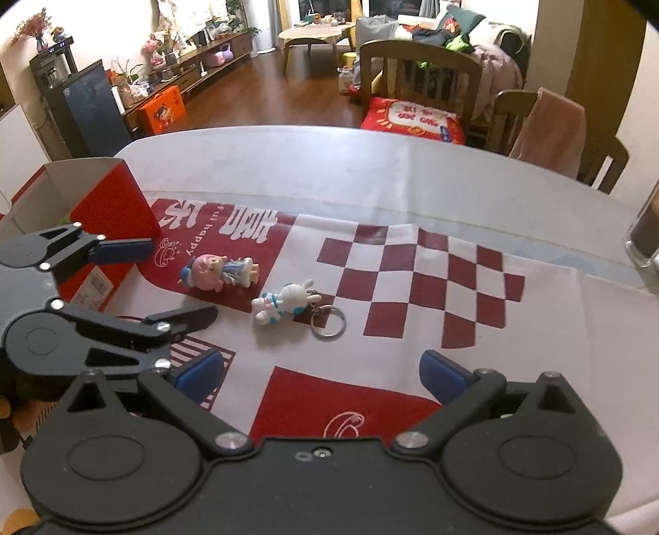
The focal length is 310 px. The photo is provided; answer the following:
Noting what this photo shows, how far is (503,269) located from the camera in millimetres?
272

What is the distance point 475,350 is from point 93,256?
0.30 meters

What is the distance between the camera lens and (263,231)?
12.59 inches

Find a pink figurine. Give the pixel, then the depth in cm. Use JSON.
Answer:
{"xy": [218, 271], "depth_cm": 26.3}

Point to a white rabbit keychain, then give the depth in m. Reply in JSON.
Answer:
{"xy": [284, 302], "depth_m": 0.249}

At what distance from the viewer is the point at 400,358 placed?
0.737ft

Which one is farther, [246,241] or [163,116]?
[163,116]

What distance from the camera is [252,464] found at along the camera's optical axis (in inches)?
1.97

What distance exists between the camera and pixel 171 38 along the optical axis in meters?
2.06

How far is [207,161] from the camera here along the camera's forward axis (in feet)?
1.38

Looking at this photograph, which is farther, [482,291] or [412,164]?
[412,164]

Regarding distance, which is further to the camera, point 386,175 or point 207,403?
point 386,175

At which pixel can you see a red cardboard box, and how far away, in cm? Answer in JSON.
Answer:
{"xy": [111, 197], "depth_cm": 25.2}

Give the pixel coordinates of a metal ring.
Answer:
(327, 321)

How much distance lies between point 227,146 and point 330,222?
0.828 feet

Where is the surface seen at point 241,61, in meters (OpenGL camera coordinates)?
(-1.055, 2.870, -3.175)

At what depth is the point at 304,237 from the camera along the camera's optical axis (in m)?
0.31

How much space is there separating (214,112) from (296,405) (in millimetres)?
2696

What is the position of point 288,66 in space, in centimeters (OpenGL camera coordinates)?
(-39.0, 245.2, -288.4)

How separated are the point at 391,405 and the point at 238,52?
4.22m

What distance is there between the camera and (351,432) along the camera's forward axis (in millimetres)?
198
